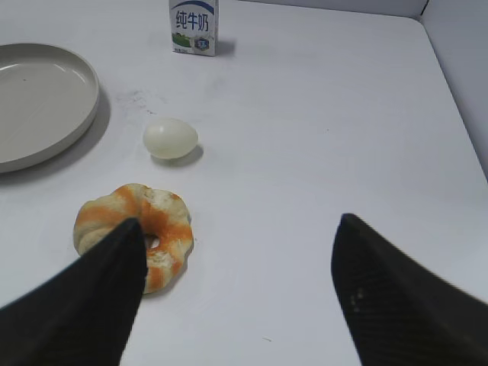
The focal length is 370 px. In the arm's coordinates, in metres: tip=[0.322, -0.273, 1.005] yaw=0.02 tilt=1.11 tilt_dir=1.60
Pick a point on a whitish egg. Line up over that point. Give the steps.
Whitish egg: at (171, 138)
Spot straight below the gripper: below the picture
Error right in the picture ≈ -0.072 m
Error up in the picture ≈ 0.218 m
Picture right, in the arm's axes = (cos(yaw), sin(yaw)) = (cos(0.02), sin(0.02)) = (1.000, 0.020)
Picture up, in the arm's axes = (-sin(yaw), cos(yaw)) = (-0.020, 1.000)
Move = error right × picture right + error up × picture up = -0.072 × (1.000, 0.020) + 0.218 × (-0.020, 1.000) = (-0.076, 0.217) m
New position = tip + move = (0.322, -0.273) + (-0.076, 0.217) = (0.246, -0.056) m
Length of the move = √((-0.076)² + 0.217²) = 0.230 m
Lined up to begin with (within 0.02 m)? 0.230 ≥ 0.02, so no
